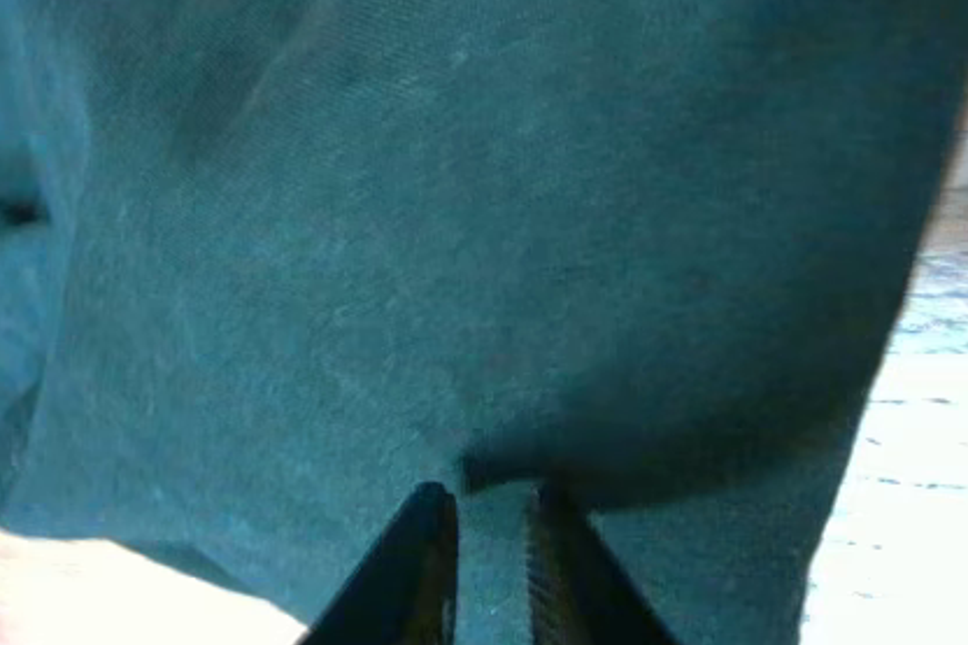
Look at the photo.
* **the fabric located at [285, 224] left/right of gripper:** left
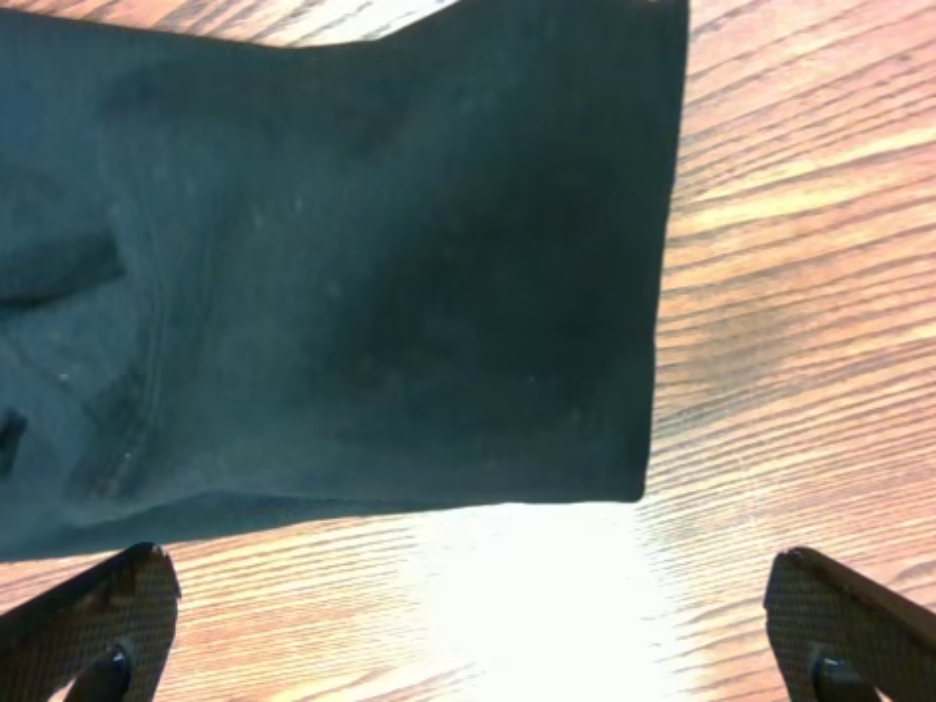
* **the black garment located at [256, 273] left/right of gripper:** left
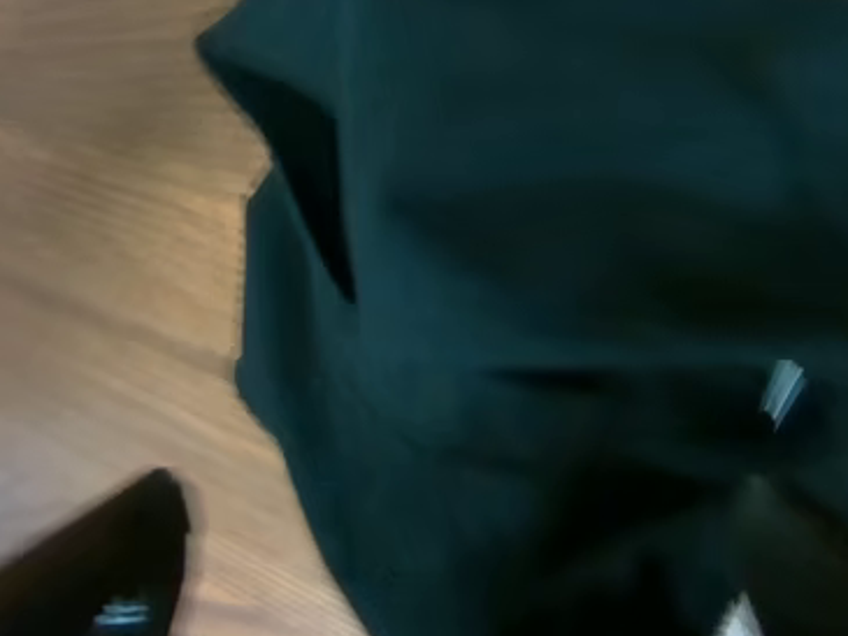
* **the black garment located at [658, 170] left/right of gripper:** right
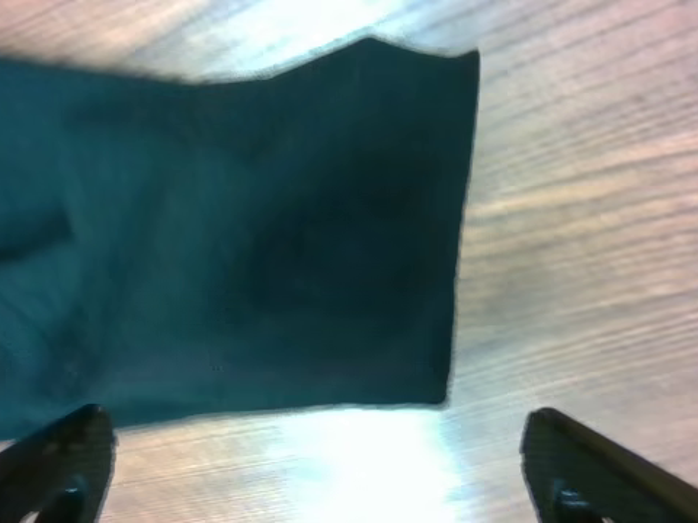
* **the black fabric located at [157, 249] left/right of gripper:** left
